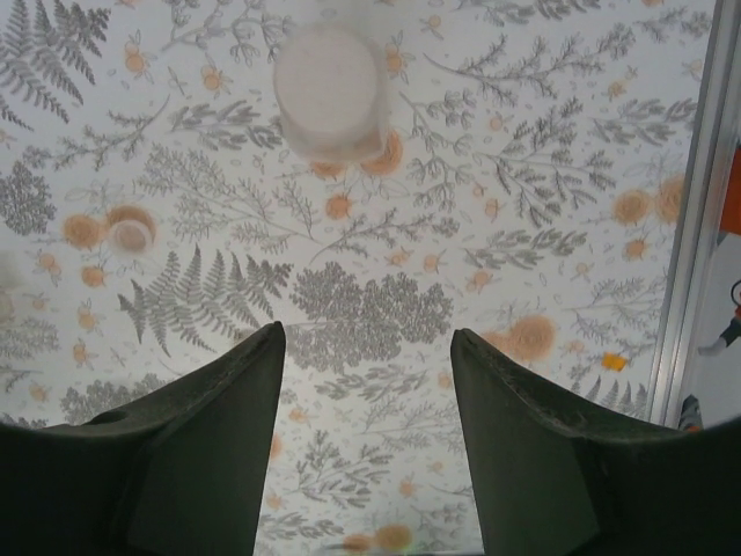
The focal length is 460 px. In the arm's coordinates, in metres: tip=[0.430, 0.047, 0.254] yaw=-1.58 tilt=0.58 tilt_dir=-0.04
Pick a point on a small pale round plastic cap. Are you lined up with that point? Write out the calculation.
Small pale round plastic cap: pixel (131, 232)
Going straight down, the gripper lands at: (364, 217)
Gap right in the image ≈ -0.195 m
Gap up in the image ≈ -0.011 m
Image right, in the arm's axes = (cos(yaw), sin(yaw)) = (cos(-1.58), sin(-1.58)) = (-0.009, -1.000)
Image up, in the arm's axes = (-sin(yaw), cos(yaw)) = (1.000, -0.009)
Move = gap right * image right + gap up * image up = -0.195 * (-0.009, -1.000) + (-0.011) * (1.000, -0.009) = (-0.009, 0.195) m
New position = tip + move = (0.430, 0.047) + (-0.009, 0.195) = (0.421, 0.242) m
Distance to move = sqrt((-0.009)^2 + 0.195^2) = 0.195 m
Lined up (within 0.02 m)? 0.195 >= 0.02, so no
